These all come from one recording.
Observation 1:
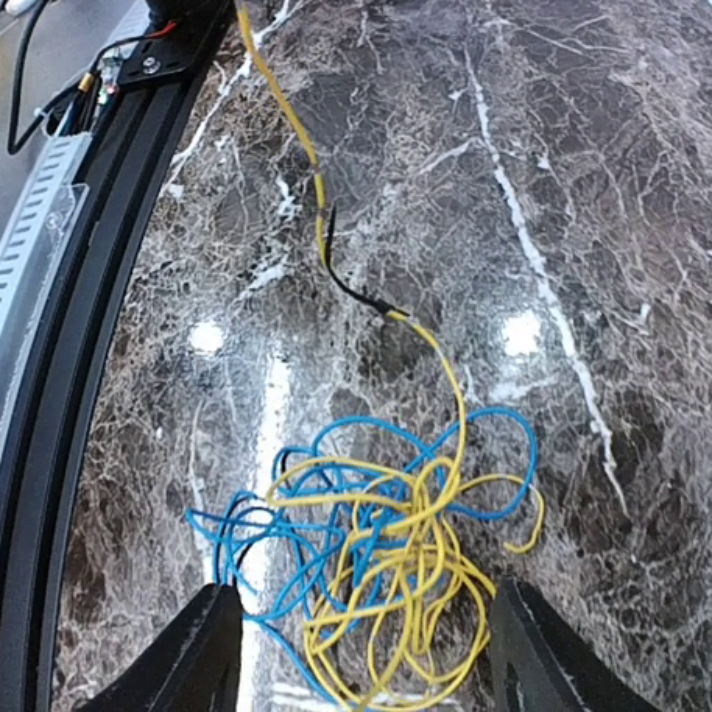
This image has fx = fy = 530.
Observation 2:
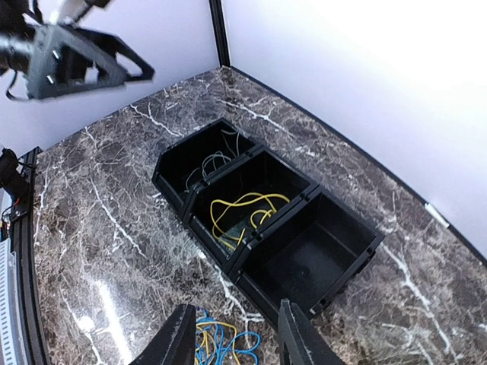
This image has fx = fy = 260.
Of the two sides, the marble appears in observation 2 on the left.
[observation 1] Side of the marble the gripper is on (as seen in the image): left
